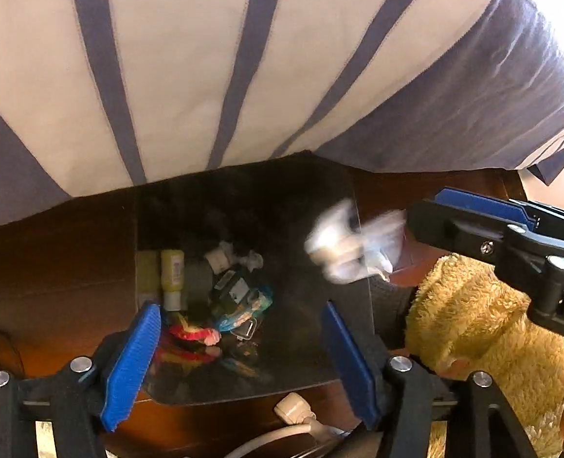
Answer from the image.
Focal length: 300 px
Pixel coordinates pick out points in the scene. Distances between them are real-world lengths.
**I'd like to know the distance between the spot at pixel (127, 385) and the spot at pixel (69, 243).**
0.381 meters

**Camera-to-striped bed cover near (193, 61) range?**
0.094 meters

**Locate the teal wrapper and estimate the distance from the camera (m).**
(247, 314), 0.408 meters

